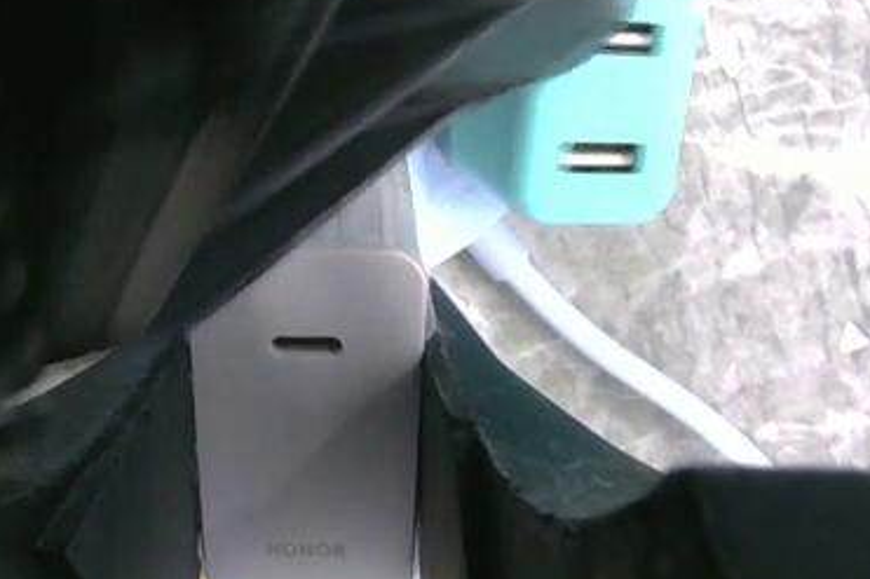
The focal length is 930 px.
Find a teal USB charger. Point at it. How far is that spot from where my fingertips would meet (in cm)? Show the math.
Where the fingertips would meet: pixel (313, 299), depth ≈ 14.9 cm
Teal USB charger: pixel (580, 148), depth ≈ 13.6 cm
Ahead = object depth − fingertip depth = 13.6 − 14.9 = -1.3 cm
Right of the fingertips ≈ 4.0 cm
Down from the fingertips ≈ -2.4 cm
Distance = √(ahead² + right² + down²) = √((-1.3)² + 4.0² + (-2.4)²) = 4.8 cm
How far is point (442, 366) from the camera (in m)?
0.104
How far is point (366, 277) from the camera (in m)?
0.108
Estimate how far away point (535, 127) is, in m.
0.133
